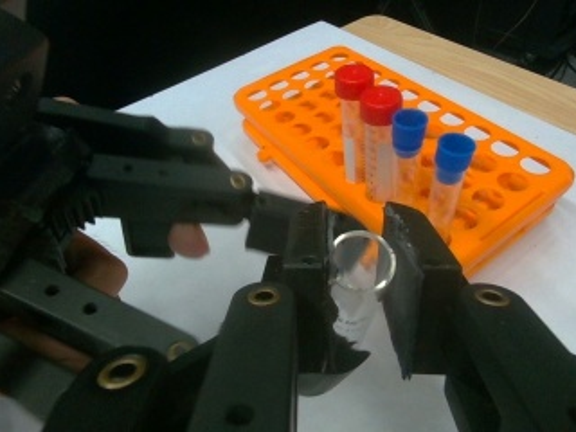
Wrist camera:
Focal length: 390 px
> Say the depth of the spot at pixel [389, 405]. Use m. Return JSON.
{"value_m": 0.203}
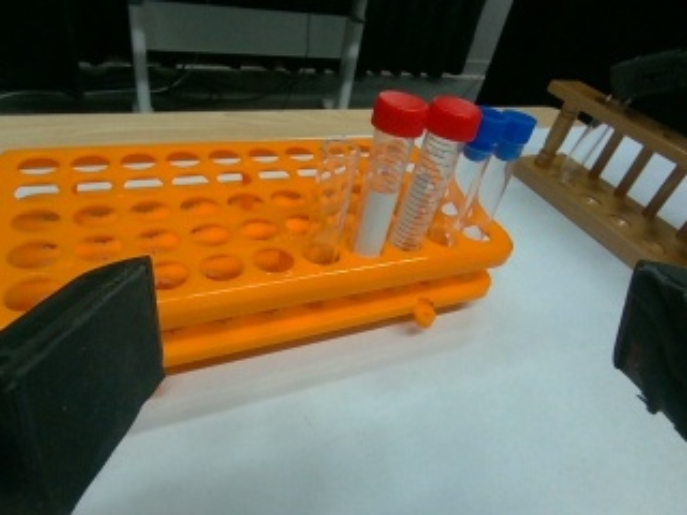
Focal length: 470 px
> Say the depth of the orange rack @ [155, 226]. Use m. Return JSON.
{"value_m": 0.205}
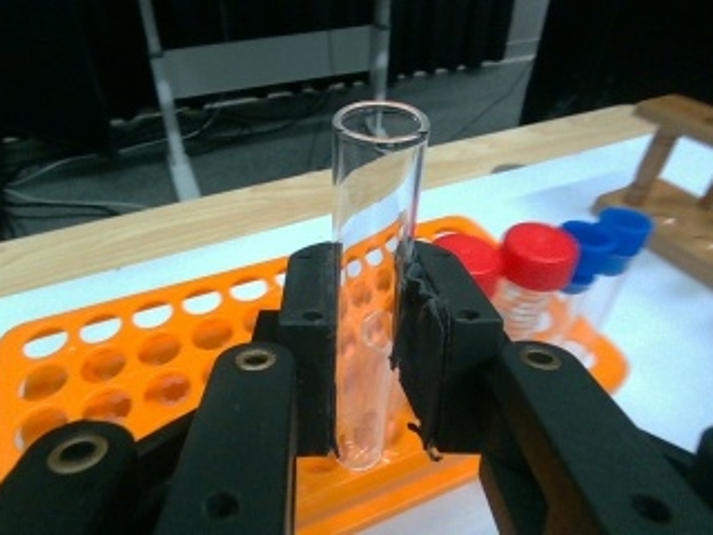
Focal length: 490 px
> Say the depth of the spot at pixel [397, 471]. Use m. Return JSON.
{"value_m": 0.166}
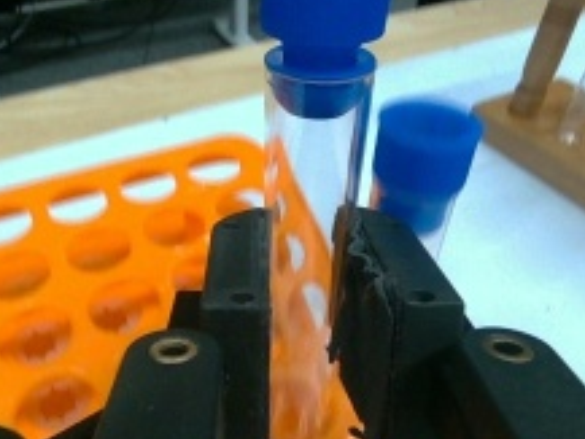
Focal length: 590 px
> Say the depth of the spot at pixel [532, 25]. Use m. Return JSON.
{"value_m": 0.470}
